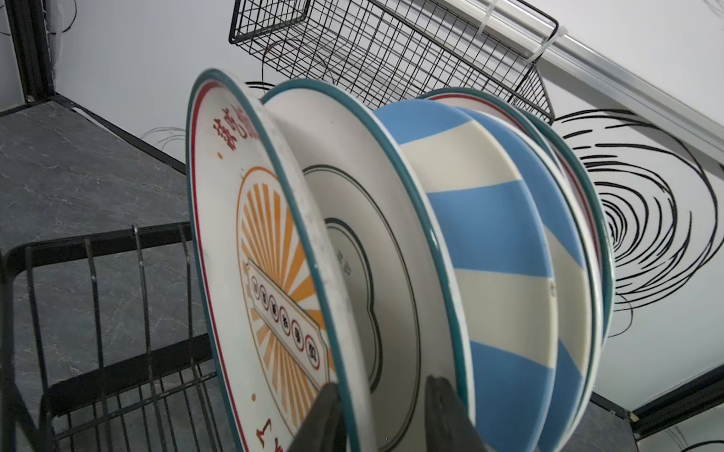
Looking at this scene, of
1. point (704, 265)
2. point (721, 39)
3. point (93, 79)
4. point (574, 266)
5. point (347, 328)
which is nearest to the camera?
point (347, 328)

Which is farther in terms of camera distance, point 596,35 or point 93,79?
point 93,79

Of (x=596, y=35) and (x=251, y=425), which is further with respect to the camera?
(x=596, y=35)

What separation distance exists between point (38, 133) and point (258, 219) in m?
0.585

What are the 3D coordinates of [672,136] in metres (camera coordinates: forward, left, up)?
(0.394, -0.375, 0.101)

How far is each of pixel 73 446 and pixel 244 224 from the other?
31.0 centimetres

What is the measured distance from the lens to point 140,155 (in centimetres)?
59.6

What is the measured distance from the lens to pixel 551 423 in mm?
139

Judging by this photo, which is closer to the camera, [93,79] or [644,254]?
[644,254]

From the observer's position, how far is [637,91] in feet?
1.150

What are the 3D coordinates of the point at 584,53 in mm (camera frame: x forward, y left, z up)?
(346, -236, 170)

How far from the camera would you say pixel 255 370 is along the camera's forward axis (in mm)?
210

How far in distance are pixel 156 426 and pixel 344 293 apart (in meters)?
0.403

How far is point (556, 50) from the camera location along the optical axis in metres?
0.357

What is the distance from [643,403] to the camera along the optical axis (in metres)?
0.632

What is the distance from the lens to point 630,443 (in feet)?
1.934

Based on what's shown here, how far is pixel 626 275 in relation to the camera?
0.512 m

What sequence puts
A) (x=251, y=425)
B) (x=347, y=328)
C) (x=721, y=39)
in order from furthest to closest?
1. (x=721, y=39)
2. (x=251, y=425)
3. (x=347, y=328)

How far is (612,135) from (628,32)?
114 mm

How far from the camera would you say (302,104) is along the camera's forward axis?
134 millimetres

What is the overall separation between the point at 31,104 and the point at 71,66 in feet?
0.274

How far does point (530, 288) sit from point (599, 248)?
5.7cm

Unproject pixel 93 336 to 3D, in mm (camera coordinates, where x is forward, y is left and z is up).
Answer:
(414, 288, -109)
